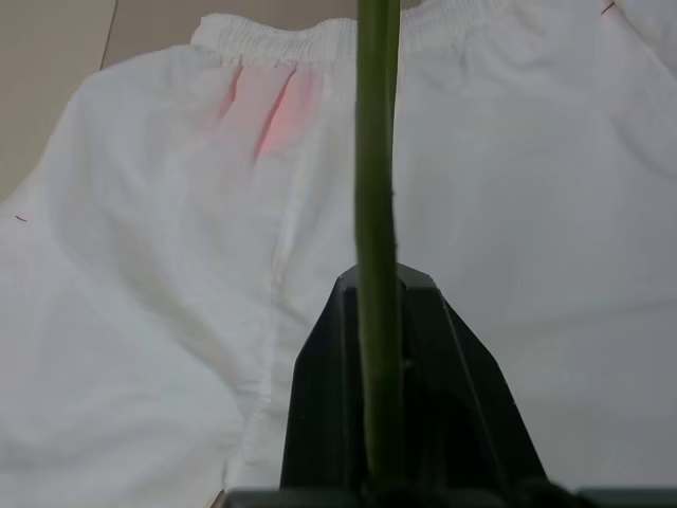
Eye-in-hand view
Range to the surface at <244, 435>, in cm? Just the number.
18.9
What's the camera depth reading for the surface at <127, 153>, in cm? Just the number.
27.8
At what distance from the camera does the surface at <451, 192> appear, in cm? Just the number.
20.6
